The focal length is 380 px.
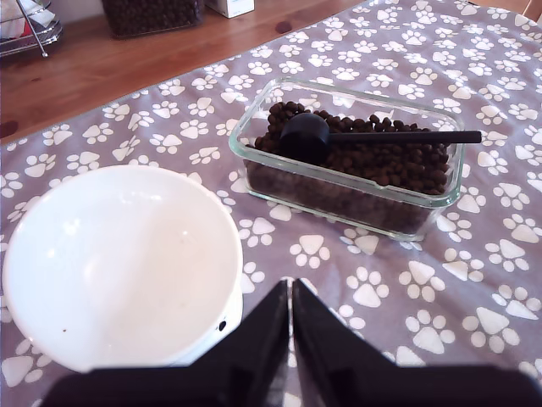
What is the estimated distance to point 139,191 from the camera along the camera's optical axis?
0.25 meters

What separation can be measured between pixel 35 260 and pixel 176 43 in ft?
1.42

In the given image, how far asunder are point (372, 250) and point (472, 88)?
0.29 meters

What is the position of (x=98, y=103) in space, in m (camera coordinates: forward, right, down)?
(0.453, -0.209, -0.124)

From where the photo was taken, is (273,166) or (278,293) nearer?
(278,293)

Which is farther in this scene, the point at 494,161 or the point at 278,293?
the point at 494,161

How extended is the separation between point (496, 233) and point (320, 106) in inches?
8.93

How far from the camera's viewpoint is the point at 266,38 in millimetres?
568

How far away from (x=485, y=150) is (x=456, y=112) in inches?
2.71

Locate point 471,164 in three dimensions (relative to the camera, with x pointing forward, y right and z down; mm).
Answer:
(385, 195, -43)

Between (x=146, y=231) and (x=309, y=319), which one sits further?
(x=146, y=231)

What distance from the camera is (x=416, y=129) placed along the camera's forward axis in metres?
0.35

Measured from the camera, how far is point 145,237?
24.8 centimetres

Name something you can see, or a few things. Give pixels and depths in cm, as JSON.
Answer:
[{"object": "cat food", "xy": [381, 161], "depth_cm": 33.6}, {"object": "bowl", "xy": [118, 262], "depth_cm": 23.9}, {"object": "paw-print cloth", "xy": [406, 296], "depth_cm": 28.9}, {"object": "wooden worktop", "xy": [109, 64], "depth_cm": 51.2}, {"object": "spoon", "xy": [307, 135], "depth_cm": 32.2}]

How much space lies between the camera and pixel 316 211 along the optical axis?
33.6 cm

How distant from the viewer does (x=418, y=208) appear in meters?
0.28

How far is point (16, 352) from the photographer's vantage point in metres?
0.26

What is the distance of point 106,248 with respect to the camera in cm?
23.9
